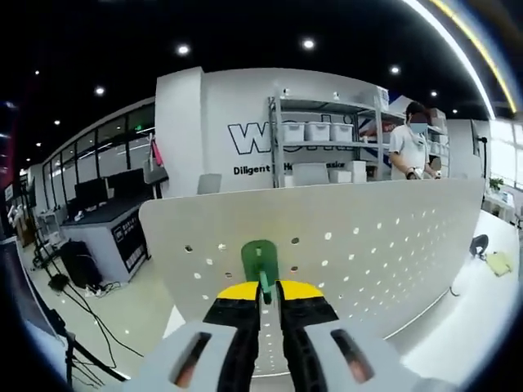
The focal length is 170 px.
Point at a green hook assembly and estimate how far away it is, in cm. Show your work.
Position in the image: (261, 263)
Opposite edges: (244, 271), (278, 268)
Apparent size = sqrt((278 - 244)^2 + (271 - 268)^2) = 34 px
Actual size: about 2.5 cm
Distance from the camera = focal length * actual size / apparent size = 170 * 2.5 / 34 = 12.5 cm
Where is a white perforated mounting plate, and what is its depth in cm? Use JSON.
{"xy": [368, 237], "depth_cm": 12.7}
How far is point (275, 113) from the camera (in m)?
2.181
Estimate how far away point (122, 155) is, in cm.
249.4
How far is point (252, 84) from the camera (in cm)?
218.0
